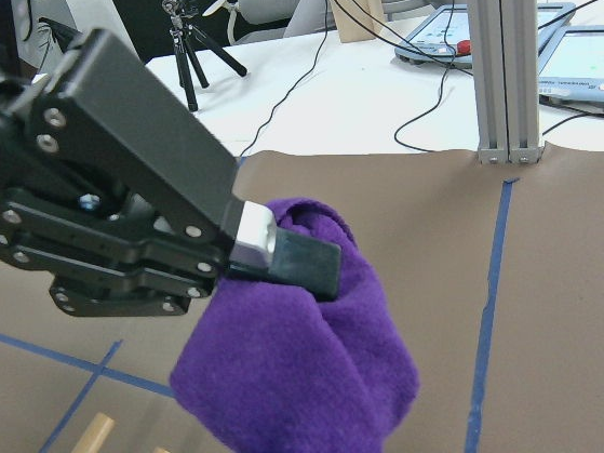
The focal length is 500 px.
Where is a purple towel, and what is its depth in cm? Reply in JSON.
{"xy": [281, 371], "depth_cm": 16.6}
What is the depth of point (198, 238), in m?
0.167
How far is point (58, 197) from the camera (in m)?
0.160
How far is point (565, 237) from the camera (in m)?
0.502
